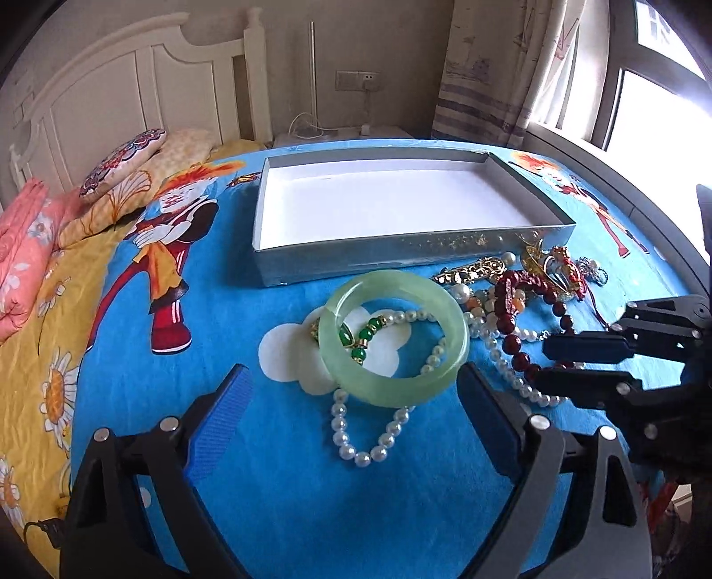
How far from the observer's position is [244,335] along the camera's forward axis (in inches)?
6.16

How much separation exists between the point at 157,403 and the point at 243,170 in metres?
0.303

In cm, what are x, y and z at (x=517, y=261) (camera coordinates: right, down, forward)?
(14.0, -2.7, 20.7)

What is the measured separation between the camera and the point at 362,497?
0.100m

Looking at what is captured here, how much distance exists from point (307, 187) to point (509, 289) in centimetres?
21.9

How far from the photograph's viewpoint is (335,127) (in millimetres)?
967

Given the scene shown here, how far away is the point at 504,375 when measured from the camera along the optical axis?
0.138 meters

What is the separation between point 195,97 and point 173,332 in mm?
1050

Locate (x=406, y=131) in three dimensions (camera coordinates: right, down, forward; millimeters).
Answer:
(222, -708, 1037)

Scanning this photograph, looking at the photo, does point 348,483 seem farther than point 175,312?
No

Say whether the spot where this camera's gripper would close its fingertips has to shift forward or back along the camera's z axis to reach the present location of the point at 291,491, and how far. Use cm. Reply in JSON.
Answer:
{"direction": "back", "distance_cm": 3.0}

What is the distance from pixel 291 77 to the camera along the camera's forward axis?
2.563 feet

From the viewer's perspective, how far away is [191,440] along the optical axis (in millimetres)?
61

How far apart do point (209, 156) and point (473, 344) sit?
38.43 inches

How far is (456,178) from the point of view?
302 mm

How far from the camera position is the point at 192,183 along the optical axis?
0.305 m

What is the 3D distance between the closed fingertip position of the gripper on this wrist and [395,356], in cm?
3.1

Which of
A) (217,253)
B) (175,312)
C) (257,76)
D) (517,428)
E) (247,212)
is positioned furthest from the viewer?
(257,76)

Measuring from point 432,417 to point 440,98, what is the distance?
39.26 inches

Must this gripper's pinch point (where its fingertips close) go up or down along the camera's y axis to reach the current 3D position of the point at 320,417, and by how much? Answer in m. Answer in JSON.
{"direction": "down", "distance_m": 0.027}

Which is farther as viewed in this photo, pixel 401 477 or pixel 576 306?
pixel 576 306

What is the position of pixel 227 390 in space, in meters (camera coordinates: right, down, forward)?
(-0.047, 0.035, 0.088)

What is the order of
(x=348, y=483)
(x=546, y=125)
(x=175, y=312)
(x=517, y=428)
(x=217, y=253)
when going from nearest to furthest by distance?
1. (x=517, y=428)
2. (x=348, y=483)
3. (x=175, y=312)
4. (x=217, y=253)
5. (x=546, y=125)

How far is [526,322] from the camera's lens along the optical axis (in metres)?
0.166

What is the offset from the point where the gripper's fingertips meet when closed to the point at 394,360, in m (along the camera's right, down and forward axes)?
(0.022, 0.003, 0.018)

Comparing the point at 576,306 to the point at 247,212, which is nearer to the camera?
the point at 576,306

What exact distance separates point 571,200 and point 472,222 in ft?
0.831
